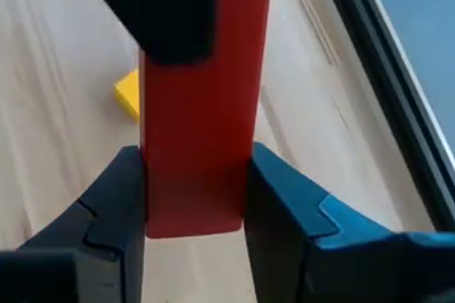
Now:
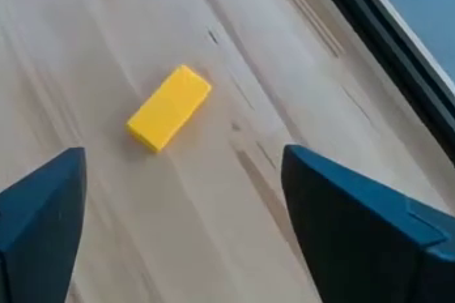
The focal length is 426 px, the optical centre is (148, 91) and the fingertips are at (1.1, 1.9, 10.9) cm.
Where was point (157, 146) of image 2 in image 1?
[138, 112]
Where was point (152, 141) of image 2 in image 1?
[134, 106]
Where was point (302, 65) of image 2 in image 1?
[297, 66]
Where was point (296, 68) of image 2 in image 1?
[289, 67]
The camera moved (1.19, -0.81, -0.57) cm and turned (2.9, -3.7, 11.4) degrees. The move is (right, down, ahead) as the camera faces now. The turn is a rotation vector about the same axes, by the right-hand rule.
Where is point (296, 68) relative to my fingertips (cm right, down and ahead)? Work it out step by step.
Match in image 1: (289, 67)
Lens distortion: small
Corrected for the turn = (289, 67) rotated by (-2.9, 3.7, -11.4) degrees = (314, 57)
Parallax in x = 314 − 296 = 18 px
Pixels from centre = 314 − 148 = 166 px
Depth = (focal length × move right − pixels from centre × move ahead) ÷ parallax = (426 × 1.19 − 166 × (-0.57)) ÷ 18 = (506.94 − (-94.62)) ÷ 18 = 601.56 ÷ 18 = 33.4 cm
Right of the camera = (x − centre x) × depth ÷ focal length = (296 − 148) × 33.4 ÷ 426 = 11.6 cm
Down from the camera = (y − centre y) × depth ÷ focal length = (68 − 91) × 33.4 ÷ 426 = -1.8 cm
From the fingertips = (right, down, depth) − fingertips = (11.6, -1.8, 33.4) − (1.1, 1.9, 10.9) = (10.5, -3.7, 22.5) cm
Would the fingertips close on that exact spot? no
